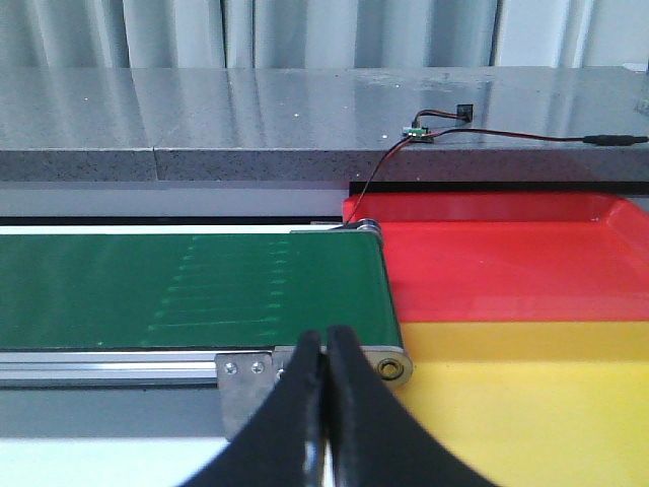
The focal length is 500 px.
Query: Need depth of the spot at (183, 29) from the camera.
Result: 44.0 inches
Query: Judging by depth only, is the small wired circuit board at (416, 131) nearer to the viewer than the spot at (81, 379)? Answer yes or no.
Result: no
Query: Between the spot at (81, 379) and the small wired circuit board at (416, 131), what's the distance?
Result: 17.2 inches
